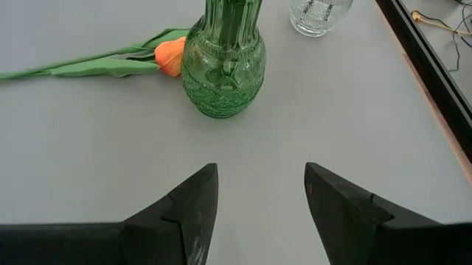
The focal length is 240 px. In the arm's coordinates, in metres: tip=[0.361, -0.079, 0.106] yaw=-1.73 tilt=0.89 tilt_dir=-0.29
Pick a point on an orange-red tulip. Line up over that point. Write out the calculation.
Orange-red tulip: pixel (169, 51)
Going straight down, the gripper lands at: (231, 217)
Error right in the picture: about -0.070 m
Error up in the picture: about 0.146 m
Picture right, in the arm's axes = (cos(yaw), sin(yaw)) = (cos(-1.73), sin(-1.73)) = (-0.159, -0.987)
Picture up, in the arm's axes = (-sin(yaw), cos(yaw)) = (0.987, -0.159)
Move = error right * picture right + error up * picture up = -0.070 * (-0.159, -0.987) + 0.146 * (0.987, -0.159) = (0.155, 0.046) m
Target = tip + move = (0.361, -0.079) + (0.155, 0.046) = (0.516, -0.033) m
Length of the move = sqrt(0.155^2 + 0.046^2) = 0.162 m
Already lined up (within 0.02 m)? 0.162 >= 0.02, so no
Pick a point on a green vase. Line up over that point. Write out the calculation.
Green vase: pixel (223, 62)
Going straight down, the gripper lands at: (231, 217)
Error right in the picture: about -0.019 m
Error up in the picture: about 0.094 m
Picture right, in the arm's axes = (cos(yaw), sin(yaw)) = (cos(-1.73), sin(-1.73)) = (-0.159, -0.987)
Picture up, in the arm's axes = (-sin(yaw), cos(yaw)) = (0.987, -0.159)
Move = error right * picture right + error up * picture up = -0.019 * (-0.159, -0.987) + 0.094 * (0.987, -0.159) = (0.096, 0.004) m
Target = tip + move = (0.361, -0.079) + (0.096, 0.004) = (0.457, -0.075) m
Length of the move = sqrt(0.096^2 + 0.004^2) = 0.096 m
Already lined up (within 0.02 m)? 0.096 >= 0.02, so no
